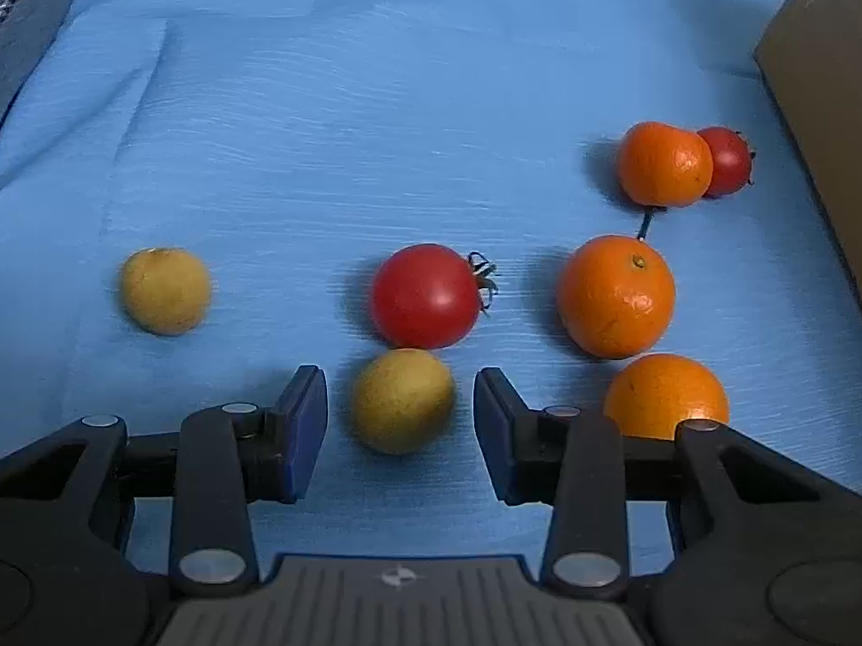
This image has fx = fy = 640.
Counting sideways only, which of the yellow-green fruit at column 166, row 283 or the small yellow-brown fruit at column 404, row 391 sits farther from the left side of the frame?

the small yellow-brown fruit

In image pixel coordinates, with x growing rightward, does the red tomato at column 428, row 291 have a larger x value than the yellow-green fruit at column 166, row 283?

yes

